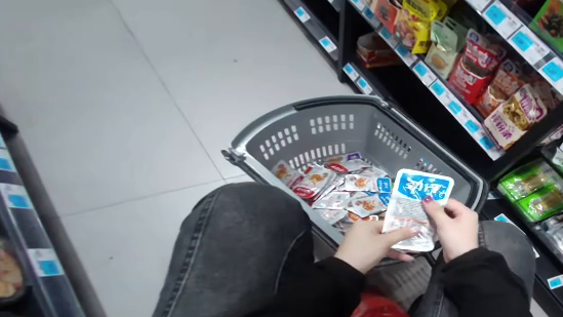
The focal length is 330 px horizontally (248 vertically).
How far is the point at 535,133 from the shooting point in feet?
1.758

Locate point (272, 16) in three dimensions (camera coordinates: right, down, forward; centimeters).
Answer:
(-0.4, -69.8, 154.6)

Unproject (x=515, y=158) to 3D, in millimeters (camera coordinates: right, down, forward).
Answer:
(483, -20, 624)

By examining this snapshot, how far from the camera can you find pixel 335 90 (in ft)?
4.454

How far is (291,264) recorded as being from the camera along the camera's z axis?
0.391 meters

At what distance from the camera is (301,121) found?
838 millimetres

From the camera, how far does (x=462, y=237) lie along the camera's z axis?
0.316 metres

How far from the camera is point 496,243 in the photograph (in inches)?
13.49

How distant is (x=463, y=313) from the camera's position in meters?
0.284

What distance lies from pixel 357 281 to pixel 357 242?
0.055 metres

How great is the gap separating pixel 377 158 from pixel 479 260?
0.693 metres

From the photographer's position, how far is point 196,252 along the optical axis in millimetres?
398

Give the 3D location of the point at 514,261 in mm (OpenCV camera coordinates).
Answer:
(254, 160, 314)

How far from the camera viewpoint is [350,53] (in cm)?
120.5
